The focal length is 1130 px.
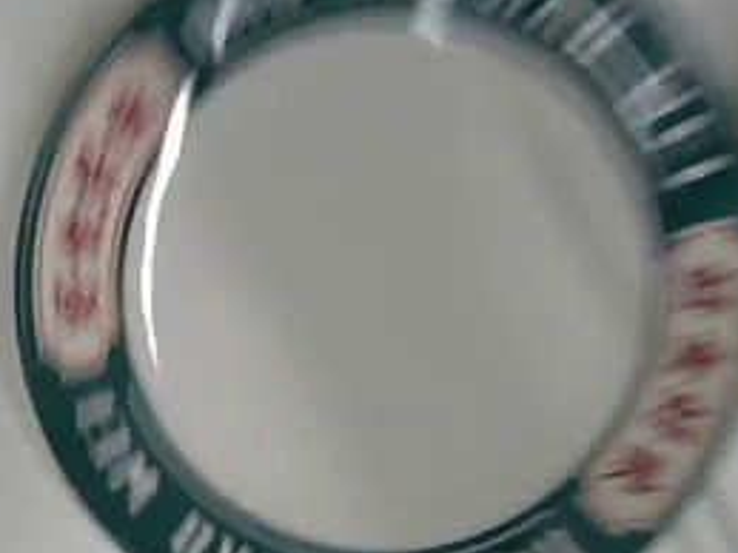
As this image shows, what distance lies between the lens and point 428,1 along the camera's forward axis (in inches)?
13.26

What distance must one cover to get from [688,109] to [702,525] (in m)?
0.128

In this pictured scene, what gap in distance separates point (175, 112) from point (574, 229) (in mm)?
123

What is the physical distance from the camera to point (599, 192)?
0.352 m

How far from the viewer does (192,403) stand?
32.2cm

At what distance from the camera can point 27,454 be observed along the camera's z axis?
31.0cm

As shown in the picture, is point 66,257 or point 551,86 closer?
point 66,257

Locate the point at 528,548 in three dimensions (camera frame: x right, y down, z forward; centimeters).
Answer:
(4.9, 8.3, 34.6)

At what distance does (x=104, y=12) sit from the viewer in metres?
0.315

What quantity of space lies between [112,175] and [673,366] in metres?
0.179

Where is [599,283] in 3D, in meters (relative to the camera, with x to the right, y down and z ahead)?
(0.068, 0.003, 0.352)

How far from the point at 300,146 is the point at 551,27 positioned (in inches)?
3.20

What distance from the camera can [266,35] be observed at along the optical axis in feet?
1.068

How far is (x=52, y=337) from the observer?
311mm

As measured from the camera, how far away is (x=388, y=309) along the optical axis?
0.336 meters

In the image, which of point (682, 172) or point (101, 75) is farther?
point (682, 172)

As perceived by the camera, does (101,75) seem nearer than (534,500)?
Yes

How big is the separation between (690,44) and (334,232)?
12.0 centimetres

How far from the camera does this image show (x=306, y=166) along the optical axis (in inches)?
12.95

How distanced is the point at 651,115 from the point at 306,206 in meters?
0.107

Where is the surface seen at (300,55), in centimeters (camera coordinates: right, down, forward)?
(-2.0, -6.1, 32.8)
